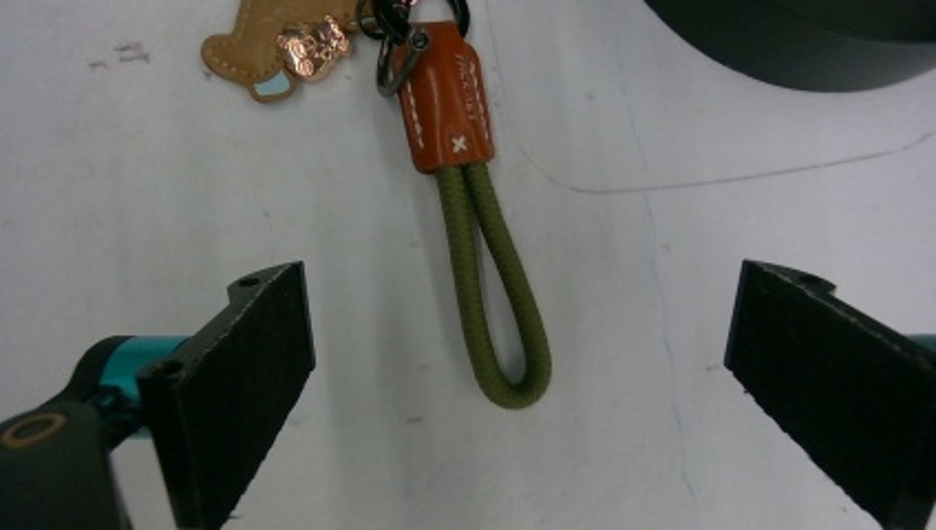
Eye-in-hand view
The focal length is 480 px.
Before I do anything, I need to know how wide the strap located at <466, 191> is. [metres] Tell me briefly.
About 0.019 meters.
How far does the strap located at <466, 191> extend at its longest? [metres] Answer in a sentence.
I'd guess 0.068 meters.
